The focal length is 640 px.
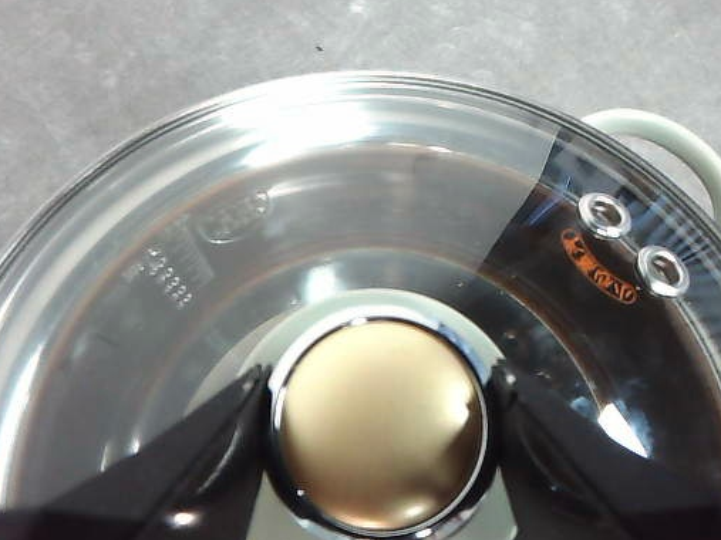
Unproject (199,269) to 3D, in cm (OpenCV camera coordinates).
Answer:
(-5.2, 0.0, 21.2)

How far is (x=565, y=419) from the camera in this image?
0.375 feet

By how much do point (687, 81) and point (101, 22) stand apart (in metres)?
0.358

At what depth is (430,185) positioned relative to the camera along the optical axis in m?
0.209

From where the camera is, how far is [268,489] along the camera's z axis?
0.441 ft

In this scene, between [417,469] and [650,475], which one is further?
[417,469]

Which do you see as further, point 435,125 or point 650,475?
point 435,125

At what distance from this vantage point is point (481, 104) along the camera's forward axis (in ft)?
0.672

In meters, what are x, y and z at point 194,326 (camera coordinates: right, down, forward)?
(-0.055, 0.018, 0.215)

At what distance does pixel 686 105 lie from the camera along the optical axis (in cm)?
37.9

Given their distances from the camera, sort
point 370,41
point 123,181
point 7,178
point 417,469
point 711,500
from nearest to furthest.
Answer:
point 711,500, point 417,469, point 123,181, point 7,178, point 370,41

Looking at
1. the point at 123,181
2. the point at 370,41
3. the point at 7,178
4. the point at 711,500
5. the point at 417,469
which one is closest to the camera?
the point at 711,500

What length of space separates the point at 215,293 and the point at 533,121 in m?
0.117

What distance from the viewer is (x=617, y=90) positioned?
0.382 m

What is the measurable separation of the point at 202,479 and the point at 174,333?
0.113 metres

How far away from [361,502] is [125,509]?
0.131 feet

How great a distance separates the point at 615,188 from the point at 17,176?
31.6cm

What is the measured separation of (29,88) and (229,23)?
0.123m

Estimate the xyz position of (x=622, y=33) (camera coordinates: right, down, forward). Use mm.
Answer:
(164, -148, 397)

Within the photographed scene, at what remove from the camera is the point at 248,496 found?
12.5cm

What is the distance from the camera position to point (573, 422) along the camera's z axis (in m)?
0.117

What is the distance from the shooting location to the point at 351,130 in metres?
0.208
